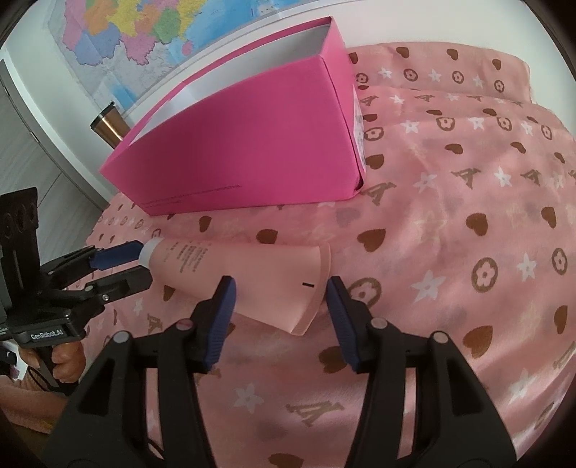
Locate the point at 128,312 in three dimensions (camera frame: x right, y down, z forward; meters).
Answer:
(-0.164, 0.094, 0.188)

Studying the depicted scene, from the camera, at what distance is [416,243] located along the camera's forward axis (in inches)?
4.57

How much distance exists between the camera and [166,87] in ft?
1.31

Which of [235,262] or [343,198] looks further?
[343,198]

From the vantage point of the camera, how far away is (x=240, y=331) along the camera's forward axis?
0.432 feet

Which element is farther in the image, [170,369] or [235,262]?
[235,262]

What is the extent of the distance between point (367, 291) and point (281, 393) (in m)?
0.07

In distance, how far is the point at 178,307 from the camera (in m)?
0.17

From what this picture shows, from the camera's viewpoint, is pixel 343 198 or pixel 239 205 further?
pixel 239 205

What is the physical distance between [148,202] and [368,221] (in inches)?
9.93

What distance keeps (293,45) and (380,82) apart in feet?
0.45

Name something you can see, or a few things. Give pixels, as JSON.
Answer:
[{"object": "tube", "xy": [238, 274]}]

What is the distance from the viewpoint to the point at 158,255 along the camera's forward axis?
165 mm

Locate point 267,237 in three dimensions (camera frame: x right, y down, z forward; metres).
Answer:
(-0.009, 0.009, 0.171)

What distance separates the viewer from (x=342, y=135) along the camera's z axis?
0.11m

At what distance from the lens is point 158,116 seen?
29.0 centimetres

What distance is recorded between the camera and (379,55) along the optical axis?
8.57 inches

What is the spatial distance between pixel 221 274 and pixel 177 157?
101 mm
